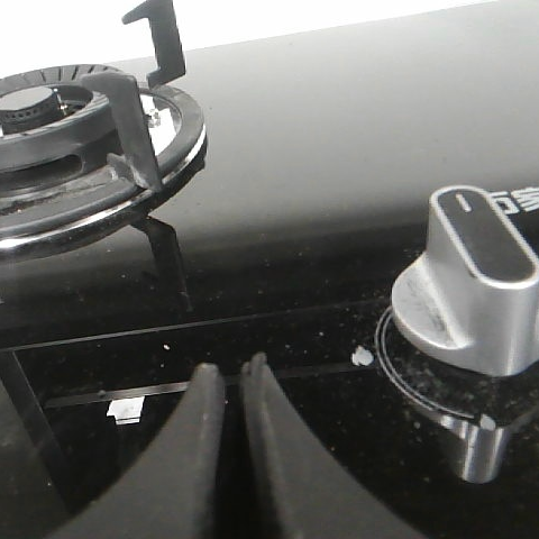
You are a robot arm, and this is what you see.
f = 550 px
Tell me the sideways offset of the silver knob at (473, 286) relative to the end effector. right: 5.9 cm
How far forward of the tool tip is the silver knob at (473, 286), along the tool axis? about 2.4 cm
